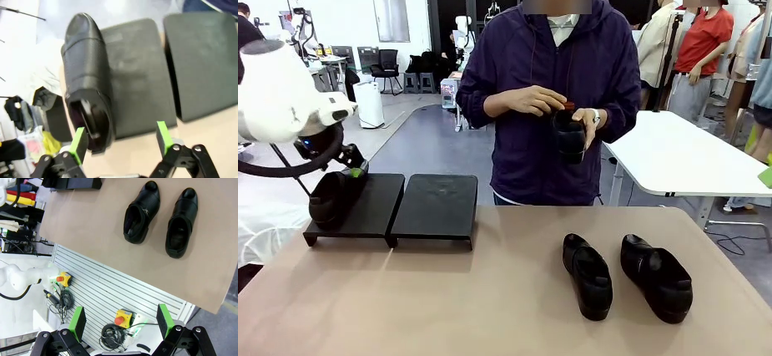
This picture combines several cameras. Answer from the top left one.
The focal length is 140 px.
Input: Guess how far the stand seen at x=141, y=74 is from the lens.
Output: Approx. 27.2 centimetres
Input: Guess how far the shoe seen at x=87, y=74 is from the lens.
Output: Approx. 20.5 centimetres
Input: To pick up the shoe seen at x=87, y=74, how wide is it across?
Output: Approx. 7.9 centimetres
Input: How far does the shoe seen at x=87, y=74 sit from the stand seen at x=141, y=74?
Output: Approx. 11.6 centimetres
